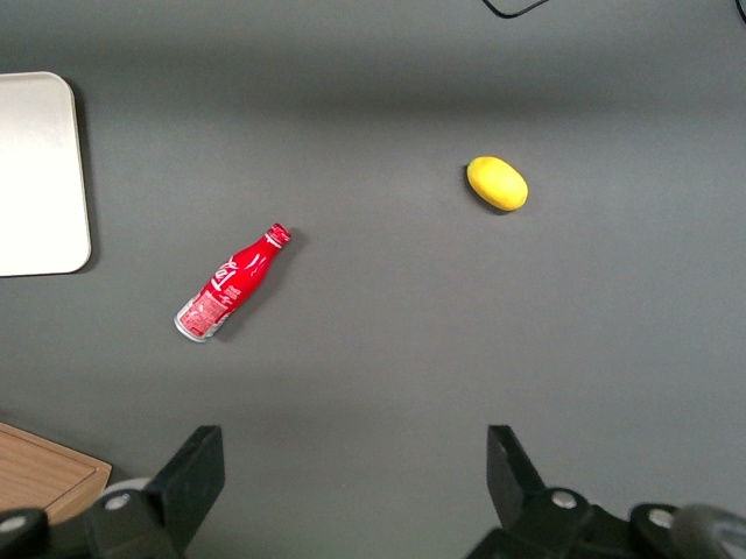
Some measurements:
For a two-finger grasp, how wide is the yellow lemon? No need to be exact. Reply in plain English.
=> Maybe 5 cm.
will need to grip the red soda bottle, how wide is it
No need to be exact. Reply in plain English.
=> Maybe 5 cm.
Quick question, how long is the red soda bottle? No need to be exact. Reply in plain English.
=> Estimated 18 cm.
